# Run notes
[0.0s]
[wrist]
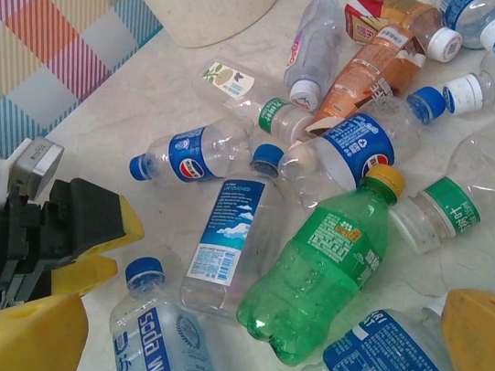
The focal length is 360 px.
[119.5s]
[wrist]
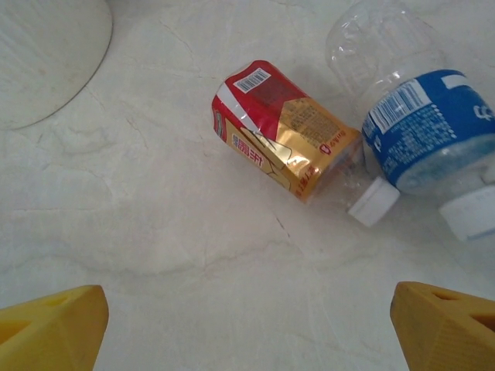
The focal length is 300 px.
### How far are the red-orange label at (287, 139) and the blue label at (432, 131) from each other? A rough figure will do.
8 centimeters

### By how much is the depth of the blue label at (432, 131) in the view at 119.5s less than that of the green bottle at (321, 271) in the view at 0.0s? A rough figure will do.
8 centimeters

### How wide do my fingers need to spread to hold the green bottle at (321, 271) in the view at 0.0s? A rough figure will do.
6 centimeters

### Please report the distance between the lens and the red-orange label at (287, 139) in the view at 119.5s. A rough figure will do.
19 centimeters

